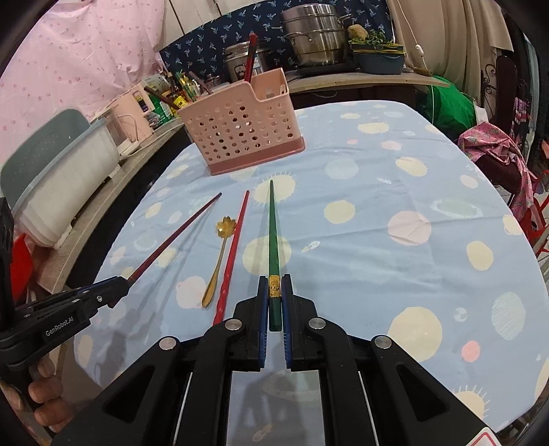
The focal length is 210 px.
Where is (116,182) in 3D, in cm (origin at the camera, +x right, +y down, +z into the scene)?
(-41.3, -12.7, 42.9)

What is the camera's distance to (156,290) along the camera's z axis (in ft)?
0.76

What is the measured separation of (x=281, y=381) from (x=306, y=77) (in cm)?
102.6

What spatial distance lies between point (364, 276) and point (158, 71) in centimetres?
160.7

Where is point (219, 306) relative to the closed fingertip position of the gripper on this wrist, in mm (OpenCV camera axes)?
(-55, 36, 59)

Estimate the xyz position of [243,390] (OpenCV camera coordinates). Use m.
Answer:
(-0.026, 0.128, 0.133)

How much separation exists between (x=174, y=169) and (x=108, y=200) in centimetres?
19.2

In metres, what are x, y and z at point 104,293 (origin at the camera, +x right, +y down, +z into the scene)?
(-0.143, 0.052, 0.130)

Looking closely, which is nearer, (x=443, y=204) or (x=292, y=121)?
(x=443, y=204)

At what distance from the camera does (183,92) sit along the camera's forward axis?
955mm

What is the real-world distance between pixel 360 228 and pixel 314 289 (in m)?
0.08

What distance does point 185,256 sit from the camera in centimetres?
25.8

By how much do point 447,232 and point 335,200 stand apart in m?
0.14

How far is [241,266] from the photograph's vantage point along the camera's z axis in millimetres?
219

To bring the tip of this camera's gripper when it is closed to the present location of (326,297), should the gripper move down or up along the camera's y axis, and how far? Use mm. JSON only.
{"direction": "down", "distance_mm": 20}

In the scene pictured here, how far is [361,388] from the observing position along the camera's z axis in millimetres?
43

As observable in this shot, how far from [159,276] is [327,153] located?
0.998 ft

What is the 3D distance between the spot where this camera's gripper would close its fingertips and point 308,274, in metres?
0.07

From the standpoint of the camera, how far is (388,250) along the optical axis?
177 millimetres

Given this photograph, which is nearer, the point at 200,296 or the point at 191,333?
the point at 191,333

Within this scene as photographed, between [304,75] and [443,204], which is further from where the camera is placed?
[304,75]

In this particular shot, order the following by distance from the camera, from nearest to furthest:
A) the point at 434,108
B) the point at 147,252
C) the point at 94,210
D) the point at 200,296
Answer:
1. the point at 200,296
2. the point at 147,252
3. the point at 94,210
4. the point at 434,108

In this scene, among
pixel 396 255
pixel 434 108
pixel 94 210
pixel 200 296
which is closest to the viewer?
pixel 396 255

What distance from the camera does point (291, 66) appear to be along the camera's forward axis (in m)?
1.02

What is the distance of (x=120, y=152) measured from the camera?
58.3 cm

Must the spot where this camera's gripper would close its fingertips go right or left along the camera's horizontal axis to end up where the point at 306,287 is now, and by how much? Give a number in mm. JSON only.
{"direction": "right", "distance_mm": 26}

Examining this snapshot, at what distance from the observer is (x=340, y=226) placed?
0.21 m
